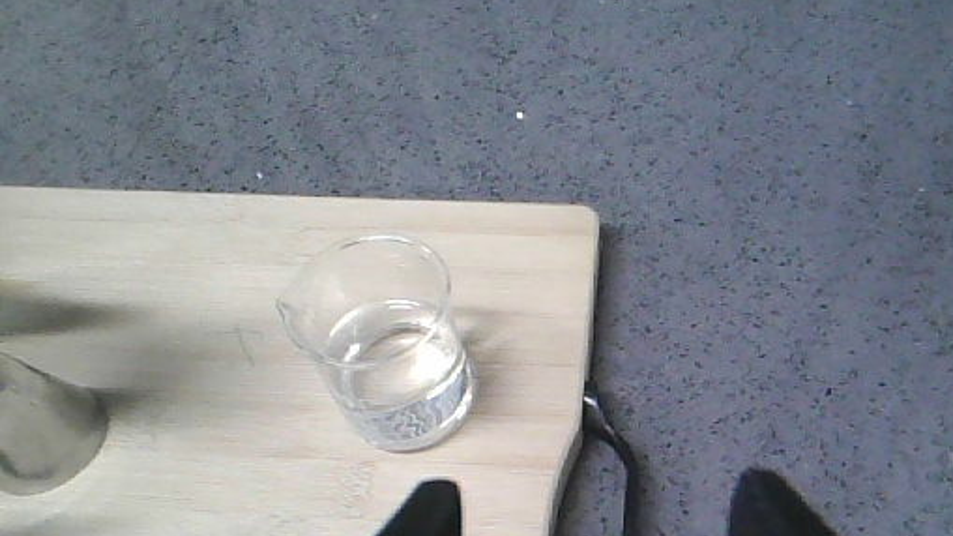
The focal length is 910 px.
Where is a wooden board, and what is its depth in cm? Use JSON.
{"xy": [231, 493], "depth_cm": 30.1}
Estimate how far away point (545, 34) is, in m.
0.469
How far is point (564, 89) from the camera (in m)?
0.444
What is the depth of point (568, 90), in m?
0.443
